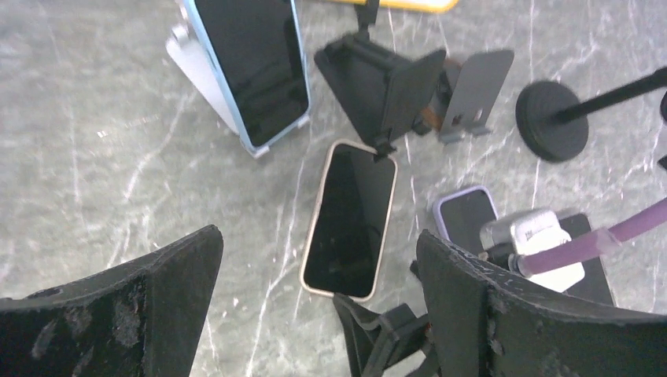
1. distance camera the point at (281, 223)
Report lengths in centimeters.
32.2
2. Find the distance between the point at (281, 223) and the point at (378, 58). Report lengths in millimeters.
179
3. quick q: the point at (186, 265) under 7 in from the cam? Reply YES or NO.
YES
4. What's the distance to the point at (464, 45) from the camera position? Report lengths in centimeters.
42.9
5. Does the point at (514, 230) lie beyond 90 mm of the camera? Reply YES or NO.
YES
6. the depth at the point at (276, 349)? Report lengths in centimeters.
30.3
